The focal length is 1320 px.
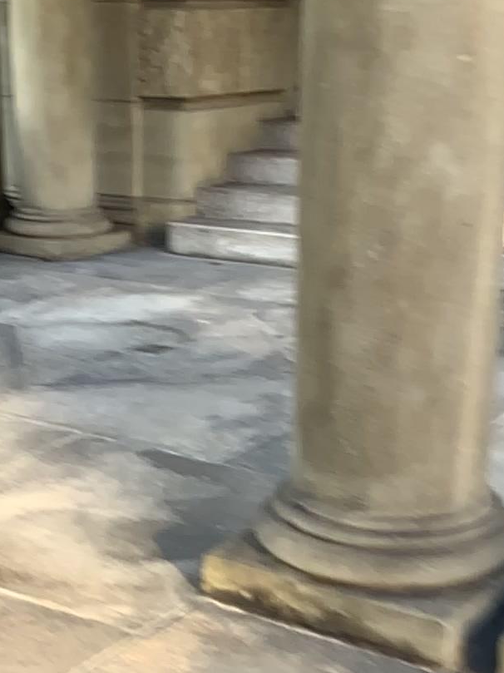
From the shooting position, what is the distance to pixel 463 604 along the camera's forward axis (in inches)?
103

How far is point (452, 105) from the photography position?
8.21 ft

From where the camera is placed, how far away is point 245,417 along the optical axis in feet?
13.3

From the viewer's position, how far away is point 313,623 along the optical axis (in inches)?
105

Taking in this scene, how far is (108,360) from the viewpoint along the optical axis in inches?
183

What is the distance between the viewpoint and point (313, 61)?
8.39ft

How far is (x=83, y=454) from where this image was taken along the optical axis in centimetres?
371

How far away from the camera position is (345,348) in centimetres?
259
